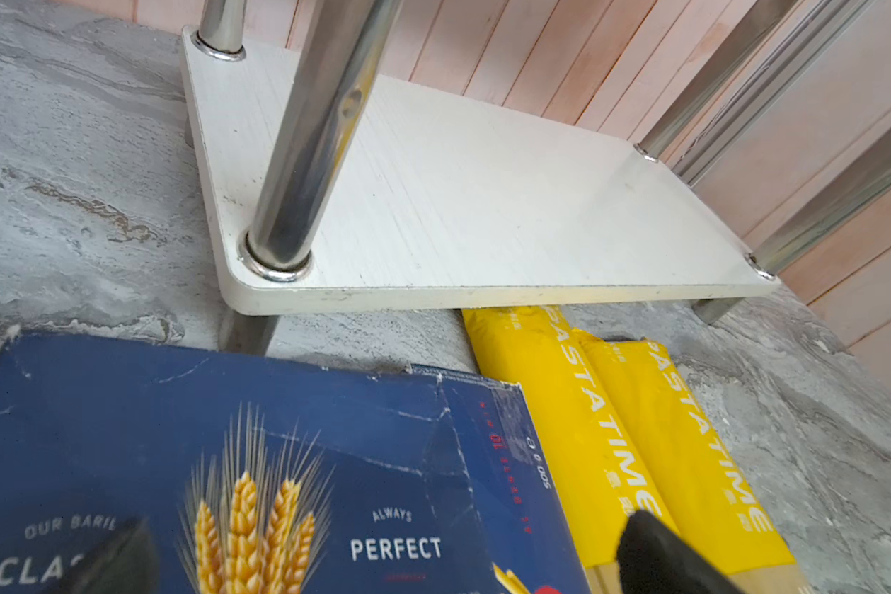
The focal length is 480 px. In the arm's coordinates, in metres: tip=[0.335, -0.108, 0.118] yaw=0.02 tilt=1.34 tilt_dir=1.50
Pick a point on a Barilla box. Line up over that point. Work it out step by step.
Barilla box: pixel (349, 511)
Where the gripper would land: (333, 591)
Gap right in the picture ≈ 0.003 m
Gap up in the picture ≈ 0.019 m
Picture right, in the arm's axes = (cos(yaw), sin(yaw)) = (cos(0.02), sin(0.02)) = (1.000, 0.020)
Picture up, in the arm's axes = (-sin(yaw), cos(yaw)) = (-0.020, 1.000)
Move = gap right × picture right + gap up × picture up = 0.003 × (1.000, 0.020) + 0.019 × (-0.020, 1.000) = (0.003, 0.019) m
Target = tip + move = (0.335, -0.108) + (0.003, 0.019) = (0.338, -0.089) m
Distance to move = √(0.003² + 0.019²) = 0.019 m
Lined up before moving (within 0.02 m)? 0.019 < 0.02, so yes
